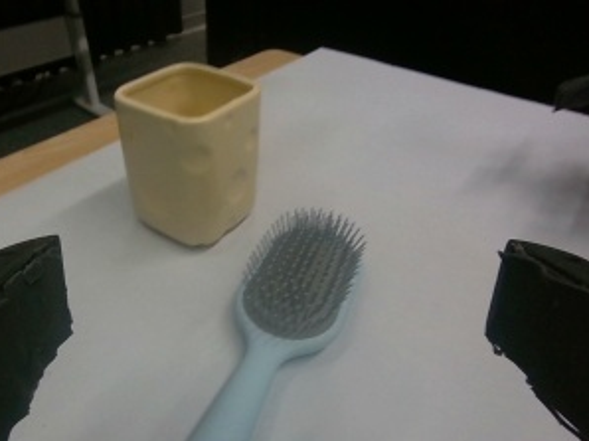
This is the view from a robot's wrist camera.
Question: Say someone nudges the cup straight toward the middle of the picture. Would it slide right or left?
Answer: right

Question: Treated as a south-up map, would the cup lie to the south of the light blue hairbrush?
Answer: yes

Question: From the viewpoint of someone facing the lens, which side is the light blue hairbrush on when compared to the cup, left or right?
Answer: left

